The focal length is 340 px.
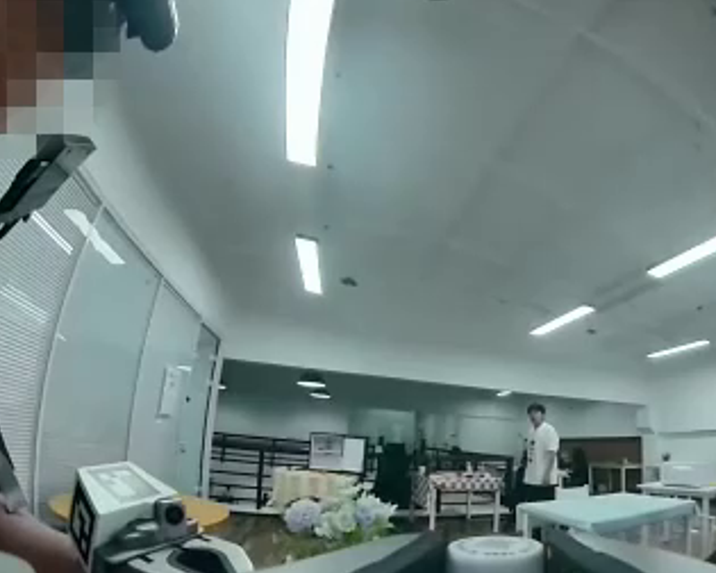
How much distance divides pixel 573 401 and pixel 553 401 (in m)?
0.43

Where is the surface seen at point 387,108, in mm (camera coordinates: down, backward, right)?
(-1449, -2813, 164)

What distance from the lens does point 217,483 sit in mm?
4860

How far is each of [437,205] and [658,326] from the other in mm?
4613

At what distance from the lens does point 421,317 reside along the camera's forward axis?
5.51 m

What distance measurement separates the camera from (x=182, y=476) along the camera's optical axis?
3754mm

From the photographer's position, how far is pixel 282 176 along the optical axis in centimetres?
375.9

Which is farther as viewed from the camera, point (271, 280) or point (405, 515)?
point (271, 280)

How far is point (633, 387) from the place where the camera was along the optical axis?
4.73m

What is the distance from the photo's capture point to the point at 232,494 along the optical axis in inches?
189.21

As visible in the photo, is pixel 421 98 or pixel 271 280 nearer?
pixel 421 98

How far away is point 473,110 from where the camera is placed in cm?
259.5

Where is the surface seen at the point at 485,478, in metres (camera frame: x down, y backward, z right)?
(2.504, -3.818, 1.528)

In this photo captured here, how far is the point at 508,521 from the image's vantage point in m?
3.79

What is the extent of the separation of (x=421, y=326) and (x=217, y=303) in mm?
2958

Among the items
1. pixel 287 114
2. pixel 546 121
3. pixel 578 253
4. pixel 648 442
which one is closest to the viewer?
pixel 287 114

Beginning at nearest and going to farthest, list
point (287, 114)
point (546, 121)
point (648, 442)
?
1. point (287, 114)
2. point (546, 121)
3. point (648, 442)

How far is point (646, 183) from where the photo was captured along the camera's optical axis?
8.205ft

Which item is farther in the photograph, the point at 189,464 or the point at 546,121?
the point at 189,464

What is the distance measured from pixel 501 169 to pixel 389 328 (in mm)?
3089

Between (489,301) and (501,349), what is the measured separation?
0.85 m

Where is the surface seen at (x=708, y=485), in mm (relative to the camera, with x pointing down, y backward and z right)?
(1948, -1856, 3415)

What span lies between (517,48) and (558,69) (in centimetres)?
32.6
